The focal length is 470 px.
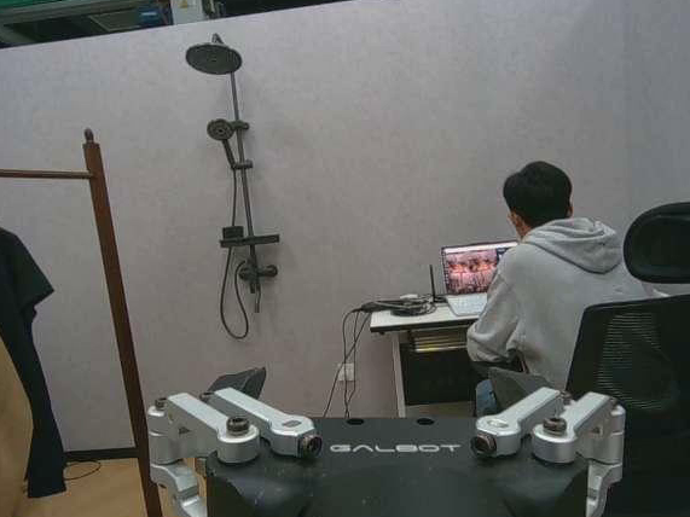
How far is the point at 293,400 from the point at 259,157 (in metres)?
1.260

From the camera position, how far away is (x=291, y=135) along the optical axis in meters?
2.354

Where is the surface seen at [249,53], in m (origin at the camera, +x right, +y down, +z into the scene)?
(-0.463, -0.997, 2.336)

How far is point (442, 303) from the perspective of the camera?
6.926 feet

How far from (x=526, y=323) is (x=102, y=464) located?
239.7 cm

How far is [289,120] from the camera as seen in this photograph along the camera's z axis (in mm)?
2349

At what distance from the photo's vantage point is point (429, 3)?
223.1cm

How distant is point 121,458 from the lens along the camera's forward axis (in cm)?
259.7

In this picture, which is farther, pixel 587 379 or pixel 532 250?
pixel 532 250

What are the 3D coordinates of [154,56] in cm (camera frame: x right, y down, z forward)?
(-94.3, -100.2, 238.0)

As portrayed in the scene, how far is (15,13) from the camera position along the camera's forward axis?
4401 millimetres

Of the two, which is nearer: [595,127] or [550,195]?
[550,195]

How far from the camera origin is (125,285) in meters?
2.500

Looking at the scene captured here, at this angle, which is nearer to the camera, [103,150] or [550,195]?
[550,195]

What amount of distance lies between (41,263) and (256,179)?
1241 millimetres

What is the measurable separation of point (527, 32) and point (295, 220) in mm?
1412

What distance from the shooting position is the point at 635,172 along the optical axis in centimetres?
214.7

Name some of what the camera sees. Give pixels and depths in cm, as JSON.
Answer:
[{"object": "garment", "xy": [11, 325], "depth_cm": 111.6}]
